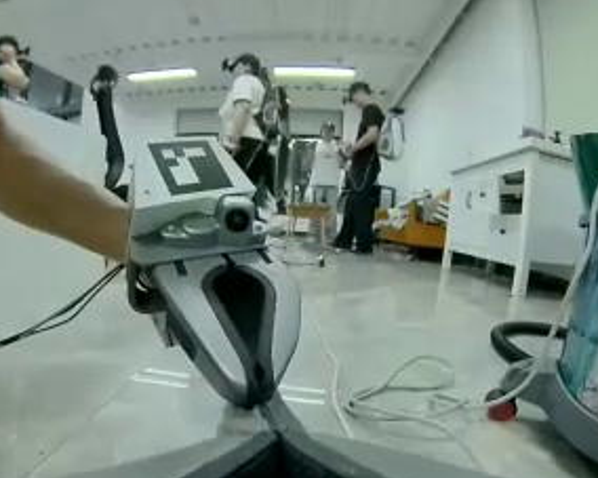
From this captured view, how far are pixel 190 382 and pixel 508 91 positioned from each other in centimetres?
305.5

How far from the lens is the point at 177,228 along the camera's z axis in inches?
8.28

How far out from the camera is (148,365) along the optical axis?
53.5 centimetres

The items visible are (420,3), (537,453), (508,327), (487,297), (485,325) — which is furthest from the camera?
(420,3)

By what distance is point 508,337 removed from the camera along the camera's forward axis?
812 millimetres

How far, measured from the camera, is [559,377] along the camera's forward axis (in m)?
0.349

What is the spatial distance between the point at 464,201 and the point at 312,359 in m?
1.958

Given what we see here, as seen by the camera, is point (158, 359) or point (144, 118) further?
point (144, 118)

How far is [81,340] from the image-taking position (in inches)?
23.62

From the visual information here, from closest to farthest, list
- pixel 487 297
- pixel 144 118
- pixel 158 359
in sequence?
pixel 158 359, pixel 487 297, pixel 144 118

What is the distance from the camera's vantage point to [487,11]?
2567mm

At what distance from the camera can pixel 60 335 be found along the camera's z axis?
60.8 cm

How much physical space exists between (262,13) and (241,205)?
4.559m

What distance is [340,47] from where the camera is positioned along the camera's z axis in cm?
436.6

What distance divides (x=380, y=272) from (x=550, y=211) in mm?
1028

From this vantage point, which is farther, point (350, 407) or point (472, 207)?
point (472, 207)

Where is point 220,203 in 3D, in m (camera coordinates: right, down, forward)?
(-0.055, -0.026, 0.219)

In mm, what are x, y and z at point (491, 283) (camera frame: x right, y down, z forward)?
(1212, 255, 1829)

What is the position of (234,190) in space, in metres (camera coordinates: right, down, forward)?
(-0.047, -0.036, 0.231)

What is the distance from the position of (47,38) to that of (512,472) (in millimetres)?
6228

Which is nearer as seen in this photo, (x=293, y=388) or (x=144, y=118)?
(x=293, y=388)

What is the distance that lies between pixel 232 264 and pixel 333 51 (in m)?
5.041

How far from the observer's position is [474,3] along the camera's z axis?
2.804 metres
